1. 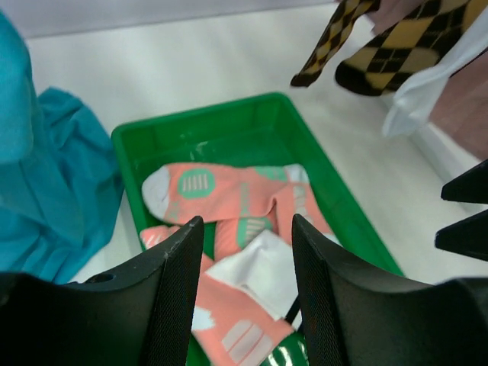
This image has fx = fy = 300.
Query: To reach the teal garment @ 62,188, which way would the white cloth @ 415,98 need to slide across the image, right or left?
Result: left
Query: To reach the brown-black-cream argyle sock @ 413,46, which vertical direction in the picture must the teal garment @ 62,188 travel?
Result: up
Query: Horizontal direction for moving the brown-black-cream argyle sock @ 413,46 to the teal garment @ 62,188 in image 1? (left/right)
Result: left
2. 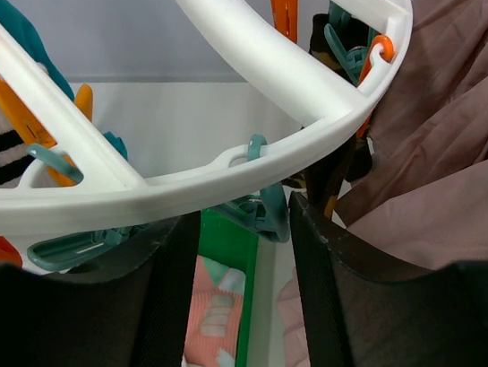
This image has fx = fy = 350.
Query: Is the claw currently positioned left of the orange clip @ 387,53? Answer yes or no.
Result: Yes
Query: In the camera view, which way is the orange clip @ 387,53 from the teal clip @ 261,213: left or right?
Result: right
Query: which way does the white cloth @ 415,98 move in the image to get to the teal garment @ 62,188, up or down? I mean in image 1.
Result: down
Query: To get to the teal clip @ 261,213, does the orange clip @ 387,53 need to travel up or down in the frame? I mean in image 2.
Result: down
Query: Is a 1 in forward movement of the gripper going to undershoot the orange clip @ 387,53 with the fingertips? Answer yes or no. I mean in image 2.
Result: Yes
